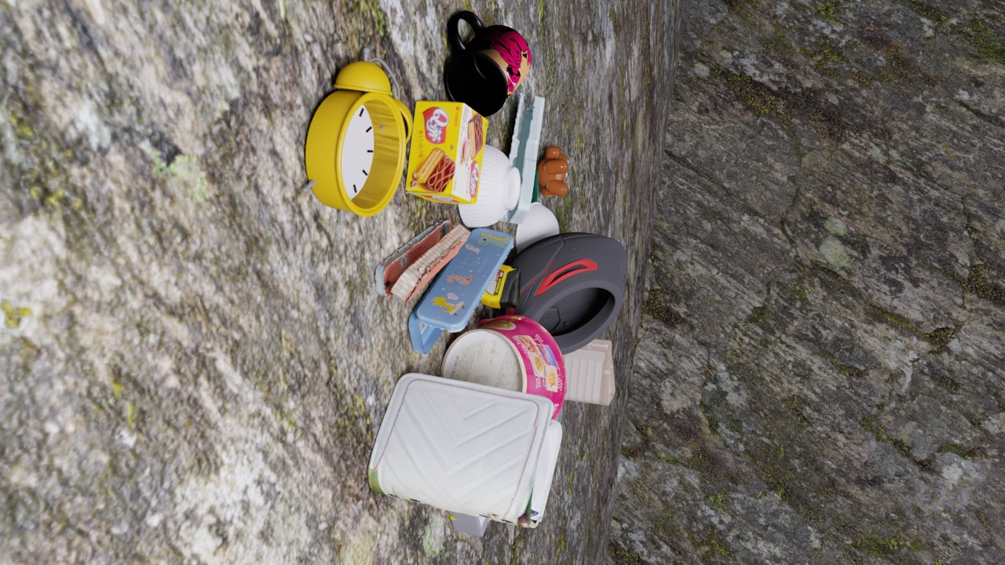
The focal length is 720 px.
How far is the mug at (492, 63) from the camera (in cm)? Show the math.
Endpoints: (477, 16), (478, 113)
Real size ~ 12.0 cm
Size in pixels = sqrt((478 - 477)**2 + (113 - 16)**2) = 97 px
Depth = focal length * real size / size in pixels = 720 * 12.0 / 97 = 89.1 cm
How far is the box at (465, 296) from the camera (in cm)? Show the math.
Endpoints: (498, 231), (416, 352)
Real size ~ 19.1 cm
Size in pixels = sqrt((498 - 416)**2 + (352 - 231)**2) = 146 px
Depth = focal length * real size / size in pixels = 720 * 19.1 / 146 = 94.2 cm
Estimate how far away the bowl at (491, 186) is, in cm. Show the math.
Endpoints: (502, 152), (468, 227)
Real size ~ 11.4 cm
Size in pixels = sqrt((502 - 468)**2 + (227 - 152)**2) = 82 px
Depth = focal length * real size / size in pixels = 720 * 11.4 / 82 = 100.1 cm
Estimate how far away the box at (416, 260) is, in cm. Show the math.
Endpoints: (382, 295), (459, 224)
Real size ~ 12.4 cm
Size in pixels = sqrt((459 - 382)**2 + (295 - 224)**2) = 105 px
Depth = focal length * real size / size in pixels = 720 * 12.4 / 105 = 85.0 cm
